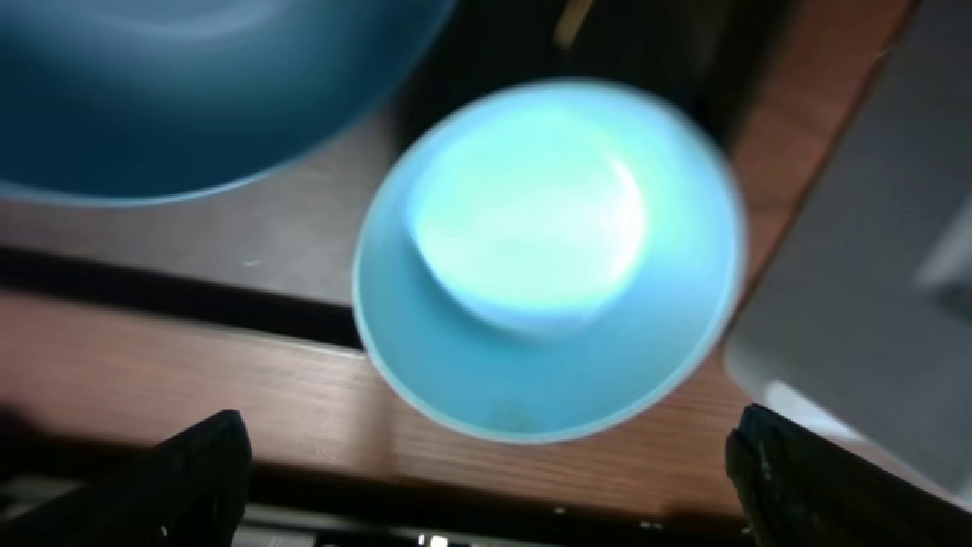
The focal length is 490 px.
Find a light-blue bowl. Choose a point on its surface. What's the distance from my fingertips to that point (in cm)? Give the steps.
Where the fingertips would meet: pixel (480, 452), depth ≈ 9.5 cm
Light-blue bowl: pixel (511, 388), depth ≈ 18.6 cm
Forward = object depth - fingertip depth = 18.6 - 9.5 = 9.1 cm
Right of the fingertips ≈ 1.1 cm
Down from the fingertips ≈ 0.9 cm
Distance = √(forward² + right² + down²) = √(9.1² + 1.1² + 0.9²) = 9.2 cm
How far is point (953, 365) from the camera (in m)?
0.15
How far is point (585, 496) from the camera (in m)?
0.25
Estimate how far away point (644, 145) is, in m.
0.16
